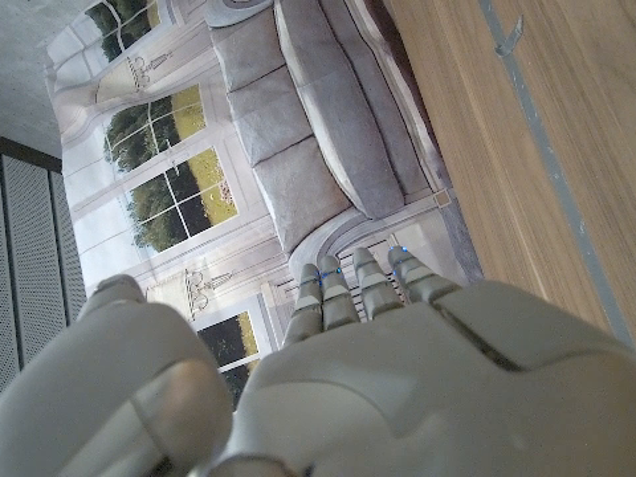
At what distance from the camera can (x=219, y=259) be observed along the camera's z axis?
0.628 m

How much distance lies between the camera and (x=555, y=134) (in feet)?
0.929

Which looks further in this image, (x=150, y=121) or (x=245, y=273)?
(x=150, y=121)

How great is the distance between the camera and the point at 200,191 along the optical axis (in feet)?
2.085

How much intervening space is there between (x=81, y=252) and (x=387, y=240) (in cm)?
70.1

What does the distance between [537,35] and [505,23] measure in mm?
47

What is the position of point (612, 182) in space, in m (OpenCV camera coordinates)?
(0.220, -0.038, 0.242)

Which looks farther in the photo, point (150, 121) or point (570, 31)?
point (150, 121)

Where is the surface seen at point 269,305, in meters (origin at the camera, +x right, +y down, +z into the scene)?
(-0.099, 0.125, 0.585)

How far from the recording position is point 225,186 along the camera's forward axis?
2.067 feet

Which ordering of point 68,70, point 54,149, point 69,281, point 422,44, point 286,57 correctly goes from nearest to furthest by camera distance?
point 422,44 → point 286,57 → point 68,70 → point 69,281 → point 54,149

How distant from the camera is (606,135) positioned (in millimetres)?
236

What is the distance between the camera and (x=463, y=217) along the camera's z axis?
21.85 inches

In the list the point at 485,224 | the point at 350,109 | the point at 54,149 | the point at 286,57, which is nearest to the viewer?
the point at 485,224

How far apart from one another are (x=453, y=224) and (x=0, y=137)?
1.807 meters

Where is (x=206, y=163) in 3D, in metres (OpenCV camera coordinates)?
(-0.247, -0.150, 0.633)

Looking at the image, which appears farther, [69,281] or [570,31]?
[69,281]

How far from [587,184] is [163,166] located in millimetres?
693

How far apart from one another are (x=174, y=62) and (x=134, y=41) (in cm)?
13.3

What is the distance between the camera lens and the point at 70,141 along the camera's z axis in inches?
28.76

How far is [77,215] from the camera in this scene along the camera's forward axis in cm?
67.2

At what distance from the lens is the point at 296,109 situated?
61.6 centimetres

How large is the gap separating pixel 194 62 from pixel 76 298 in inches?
46.23
